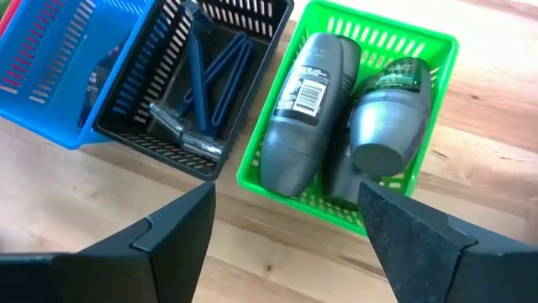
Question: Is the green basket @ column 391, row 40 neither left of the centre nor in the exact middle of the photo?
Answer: yes

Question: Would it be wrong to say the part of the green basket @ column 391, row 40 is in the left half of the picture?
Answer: yes

